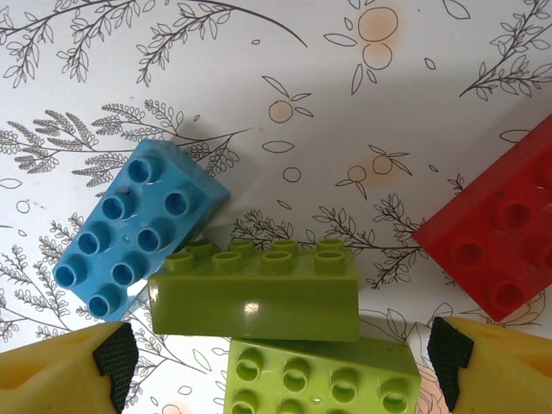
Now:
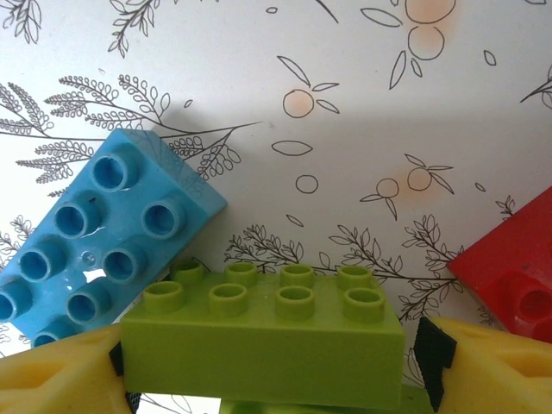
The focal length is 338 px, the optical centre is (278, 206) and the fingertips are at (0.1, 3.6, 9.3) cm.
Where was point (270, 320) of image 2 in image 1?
[259, 274]
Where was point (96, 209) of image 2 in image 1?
[130, 199]
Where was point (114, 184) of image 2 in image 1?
[142, 179]
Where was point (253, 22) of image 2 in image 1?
[242, 52]
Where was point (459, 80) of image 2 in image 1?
[407, 83]
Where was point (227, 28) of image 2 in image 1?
[223, 58]
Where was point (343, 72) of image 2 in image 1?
[314, 84]
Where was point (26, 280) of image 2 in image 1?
[82, 255]
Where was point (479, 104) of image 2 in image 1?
[425, 101]
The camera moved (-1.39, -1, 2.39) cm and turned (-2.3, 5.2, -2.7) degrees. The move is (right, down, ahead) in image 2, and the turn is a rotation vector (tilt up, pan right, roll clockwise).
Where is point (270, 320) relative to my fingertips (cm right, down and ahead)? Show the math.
Same point in image 1: (259, 274)
Lens distortion: small
Corrected for the turn = (259, 274) rotated by (2.3, -5.2, 2.7) degrees = (225, 259)
Disparity in y = 259 - 320 = -61 px
Pixels from centre = 259 - 206 = 53 px
Depth = (focal length * move down - pixels from centre * move ahead) / disparity = (338 * (-1) - 53 * 2.39) / (-61) = (-338 - 126.67) / (-61) = -464.67 / (-61) = 7.6 cm
Right of the camera = (x - centre x) * depth / focal length = (270 - 278) * 7.6 / 338 = -0.2 cm
Down from the camera = (y - centre y) * depth / focal length = (320 - 206) * 7.6 / 338 = 2.6 cm
Offset = (right, down, depth) - fingertips = (-0.2, 2.6, 7.6) - (0.1, 3.6, 9.3) = (-0.3, -1.0, -1.7) cm
Between the fingers? maybe
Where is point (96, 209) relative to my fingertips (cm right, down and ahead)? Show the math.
Same point in image 1: (130, 199)
Lens distortion: small
Corrected for the turn = (130, 199) rotated by (2.3, -5.2, 2.7) degrees = (92, 177)
Disparity in y = 177 - 209 = -32 px
Pixels from centre = 177 - 206 = -29 px
Depth = (focal length * move down - pixels from centre * move ahead) / disparity = (338 * (-1) - (-29) * 2.39) / (-32) = (-338 - (-69.31)) / (-32) = -268.69 / (-32) = 8.4 cm
Right of the camera = (x - centre x) * depth / focal length = (96 - 278) * 8.4 / 338 = -4.5 cm
Down from the camera = (y - centre y) * depth / focal length = (209 - 206) * 8.4 / 338 = 0.1 cm
Offset = (right, down, depth) - fingertips = (-4.5, 0.1, 8.4) - (0.1, 3.6, 9.3) = (-4.6, -3.5, -0.9) cm
Between the fingers? no
